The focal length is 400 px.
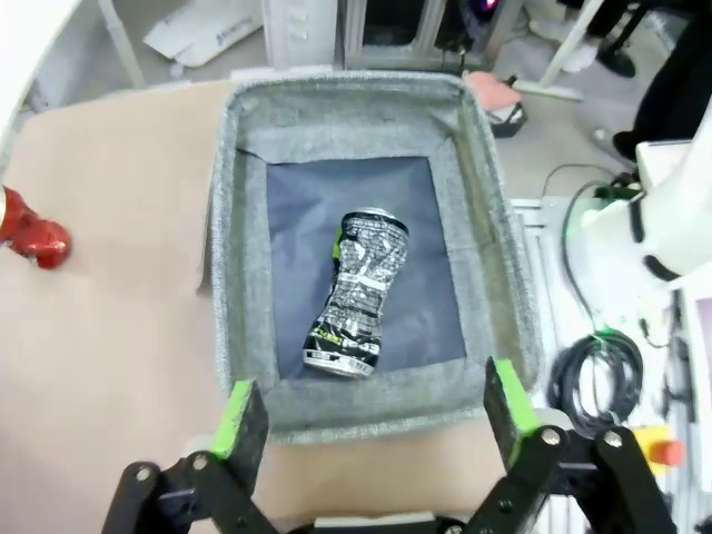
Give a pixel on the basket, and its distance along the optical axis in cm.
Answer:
(228,256), 28.6 cm

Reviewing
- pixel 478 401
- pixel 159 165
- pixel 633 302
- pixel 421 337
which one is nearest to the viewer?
pixel 478 401

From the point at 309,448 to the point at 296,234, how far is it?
0.609 ft

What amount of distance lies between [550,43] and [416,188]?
6.193 feet

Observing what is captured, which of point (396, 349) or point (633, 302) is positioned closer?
point (396, 349)

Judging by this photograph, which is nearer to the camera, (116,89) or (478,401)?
(478,401)

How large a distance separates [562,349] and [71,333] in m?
0.574

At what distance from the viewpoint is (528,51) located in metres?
1.593

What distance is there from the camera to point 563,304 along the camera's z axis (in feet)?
1.652

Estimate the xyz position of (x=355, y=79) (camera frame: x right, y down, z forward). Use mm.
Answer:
(-1, -169, 325)

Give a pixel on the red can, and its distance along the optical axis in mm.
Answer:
[28, 228], 271 mm

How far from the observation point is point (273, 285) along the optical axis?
340 millimetres

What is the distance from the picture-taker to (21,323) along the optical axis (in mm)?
312

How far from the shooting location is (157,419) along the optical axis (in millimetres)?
303

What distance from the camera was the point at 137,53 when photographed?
60.28 inches

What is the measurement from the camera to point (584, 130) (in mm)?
1468

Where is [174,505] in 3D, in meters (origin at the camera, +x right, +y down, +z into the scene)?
(-0.050, 0.064, 0.091)

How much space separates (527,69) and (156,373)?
1.851 meters

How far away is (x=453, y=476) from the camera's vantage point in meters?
0.310
